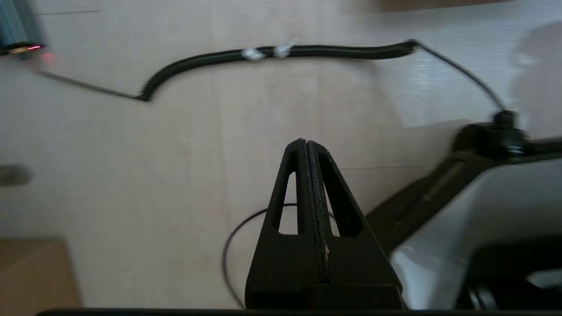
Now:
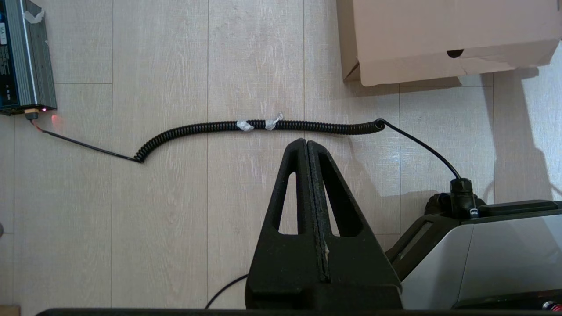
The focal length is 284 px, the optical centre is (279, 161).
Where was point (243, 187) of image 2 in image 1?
[256, 122]
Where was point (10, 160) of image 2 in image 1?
[15, 105]
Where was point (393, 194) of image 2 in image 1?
[419, 125]
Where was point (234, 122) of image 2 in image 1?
[242, 50]
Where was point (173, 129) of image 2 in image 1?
[175, 62]
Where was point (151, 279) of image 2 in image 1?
[175, 214]
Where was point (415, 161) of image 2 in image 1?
[447, 87]
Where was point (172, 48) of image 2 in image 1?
out of view
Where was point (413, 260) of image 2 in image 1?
[440, 202]
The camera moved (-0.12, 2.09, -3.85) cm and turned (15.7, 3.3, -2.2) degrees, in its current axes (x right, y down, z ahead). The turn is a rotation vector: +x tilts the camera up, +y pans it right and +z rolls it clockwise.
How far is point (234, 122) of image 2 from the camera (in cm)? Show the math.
Match in image 1: (242, 50)
Lens distortion: small
Without the rotation = (242, 50) rotated by (-15.7, -3.3, 2.2) degrees = (231, 131)
Parallax in y = 131 - 122 = 9 px, too small to triangulate
Depth ~ 57.7 cm
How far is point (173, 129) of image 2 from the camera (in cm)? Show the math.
Match in image 1: (175, 62)
Lens distortion: small
Without the rotation = (175, 62) rotated by (-15.7, -3.3, 2.2) degrees = (165, 138)
Parallax in y = 138 - 129 = 9 px, too small to triangulate
Depth ~ 58.1 cm
